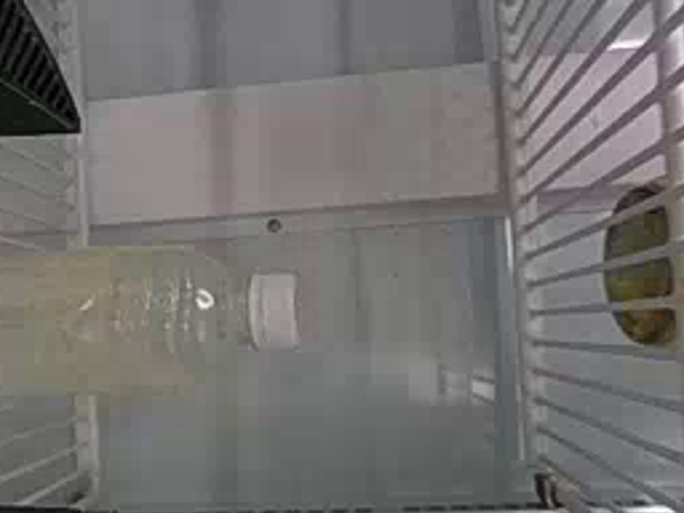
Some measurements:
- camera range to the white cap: 8.8 in
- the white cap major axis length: 1.2 in
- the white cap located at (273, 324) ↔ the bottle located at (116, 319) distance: 2.4 in
